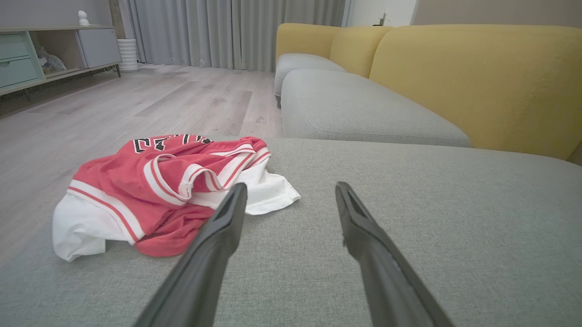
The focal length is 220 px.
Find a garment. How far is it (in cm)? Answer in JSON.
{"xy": [146, 192], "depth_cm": 21.7}
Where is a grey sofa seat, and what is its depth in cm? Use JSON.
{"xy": [338, 107], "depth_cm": 73.5}
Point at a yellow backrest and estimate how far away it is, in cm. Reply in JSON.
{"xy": [492, 75], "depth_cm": 68.1}
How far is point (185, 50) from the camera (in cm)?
324.8
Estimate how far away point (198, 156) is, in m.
0.28
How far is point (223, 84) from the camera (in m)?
2.47
